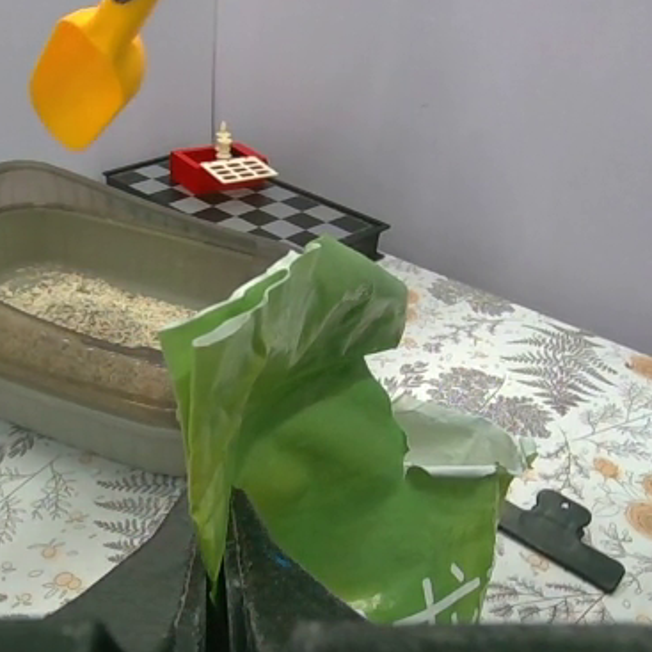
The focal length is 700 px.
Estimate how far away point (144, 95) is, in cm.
84.9
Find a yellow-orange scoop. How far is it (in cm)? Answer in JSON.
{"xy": [87, 73], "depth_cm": 41.7}
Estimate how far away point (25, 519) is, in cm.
45.9
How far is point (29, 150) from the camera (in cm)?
75.9
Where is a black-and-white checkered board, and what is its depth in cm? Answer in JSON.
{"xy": [285, 214], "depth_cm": 78.1}
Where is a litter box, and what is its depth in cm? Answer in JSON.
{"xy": [36, 356], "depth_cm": 46.2}
